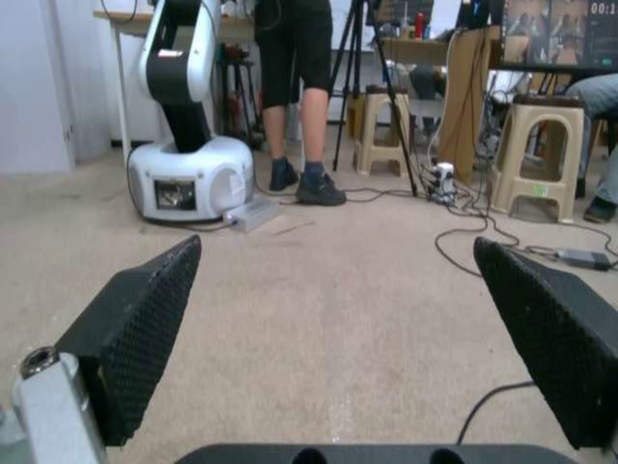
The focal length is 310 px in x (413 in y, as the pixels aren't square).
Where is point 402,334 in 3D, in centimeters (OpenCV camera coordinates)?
(21.4, 17.7, 71.2)

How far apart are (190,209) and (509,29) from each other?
1397mm

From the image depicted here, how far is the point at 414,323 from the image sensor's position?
740mm

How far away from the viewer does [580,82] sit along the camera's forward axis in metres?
1.44

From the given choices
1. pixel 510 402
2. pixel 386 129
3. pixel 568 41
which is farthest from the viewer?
pixel 386 129

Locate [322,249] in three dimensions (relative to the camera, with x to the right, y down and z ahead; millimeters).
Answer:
(45, 44, 1002)

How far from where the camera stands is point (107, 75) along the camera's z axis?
166.0cm

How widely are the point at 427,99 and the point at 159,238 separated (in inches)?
70.66

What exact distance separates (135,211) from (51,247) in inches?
10.71

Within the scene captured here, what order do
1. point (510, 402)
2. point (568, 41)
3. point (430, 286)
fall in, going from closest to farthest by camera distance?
1. point (510, 402)
2. point (430, 286)
3. point (568, 41)

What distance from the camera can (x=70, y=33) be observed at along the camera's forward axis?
1.46 meters

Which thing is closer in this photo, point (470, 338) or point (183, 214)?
point (470, 338)

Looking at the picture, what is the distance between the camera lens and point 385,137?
69.35 inches

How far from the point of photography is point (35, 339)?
0.61 m

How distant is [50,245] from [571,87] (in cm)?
213.9

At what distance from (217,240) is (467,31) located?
4.998 feet

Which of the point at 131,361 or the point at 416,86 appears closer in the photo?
the point at 131,361

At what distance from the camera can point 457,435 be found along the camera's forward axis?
0.54m

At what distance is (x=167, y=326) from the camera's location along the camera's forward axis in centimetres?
9.6

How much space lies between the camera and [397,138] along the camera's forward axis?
1708 millimetres

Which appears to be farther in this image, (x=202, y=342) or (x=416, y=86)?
(x=416, y=86)

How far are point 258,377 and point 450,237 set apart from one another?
848 millimetres

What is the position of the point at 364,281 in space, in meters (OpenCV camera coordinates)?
(0.154, 0.105, 0.874)
